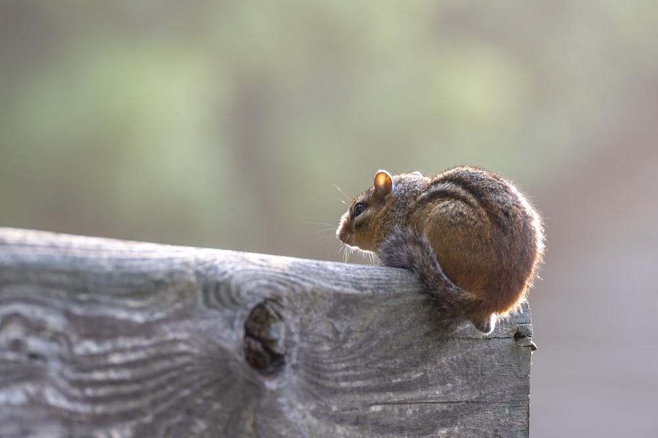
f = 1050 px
<question>I want to know how far the small rodent located at (453, 239) is from the camera. Give it in cm.</question>
<answer>64.2 cm</answer>
<question>Estimate the camera's range to the spot at (295, 342). Give it in cm.</question>
<answer>46.4 cm</answer>
<question>Report the depth value at the spot at (95, 258). Give it in cm.</question>
<answer>43.2 cm</answer>
<question>The spot at (160, 367) is how far from the camera? Give it in cm.</question>
<answer>43.6 cm</answer>
<question>What depth does the camera see the spot at (38, 373) at? Give it in cm.</question>
<answer>41.8 cm</answer>
